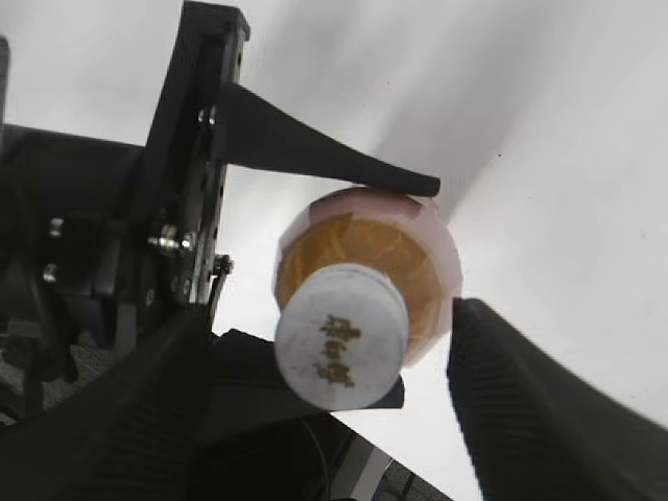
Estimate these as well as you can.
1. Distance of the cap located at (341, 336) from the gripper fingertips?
1.1 centimeters.
